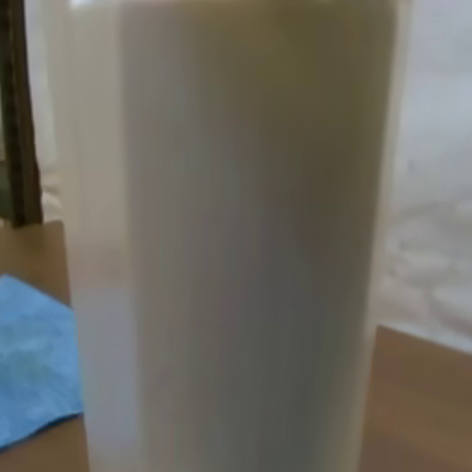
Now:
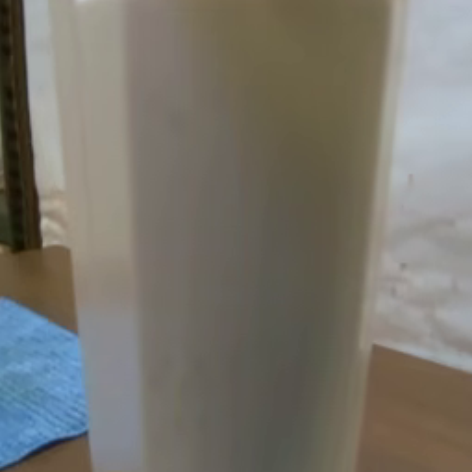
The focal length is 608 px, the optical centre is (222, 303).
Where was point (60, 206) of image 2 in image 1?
[59, 183]
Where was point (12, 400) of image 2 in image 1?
[18, 378]
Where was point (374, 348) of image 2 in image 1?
[377, 331]
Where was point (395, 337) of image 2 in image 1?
[394, 317]
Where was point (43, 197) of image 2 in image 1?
[44, 171]
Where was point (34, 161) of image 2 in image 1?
[34, 136]
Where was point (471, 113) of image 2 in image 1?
out of view
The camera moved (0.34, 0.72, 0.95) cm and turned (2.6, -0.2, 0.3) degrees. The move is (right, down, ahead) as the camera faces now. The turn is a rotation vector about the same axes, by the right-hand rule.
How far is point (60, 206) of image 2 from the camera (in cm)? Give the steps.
Match in image 1: (59, 183)
Lens distortion: small
With the camera's turn undone = (59, 183) rotated by (-2.6, 0.2, -0.3) degrees = (62, 212)
Shift in y = 212 − 206 = 6 px, too small to triangulate
Depth by eye ≈ 92.4 cm
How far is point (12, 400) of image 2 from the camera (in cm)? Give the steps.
Match in image 1: (18, 378)
Lens distortion: small
With the camera's turn undone = (18, 378) rotated by (-2.6, 0.2, -0.3) degrees = (19, 407)
Shift in x = 19 − 12 = 7 px, too small to triangulate
Depth by eye ≈ 47.7 cm
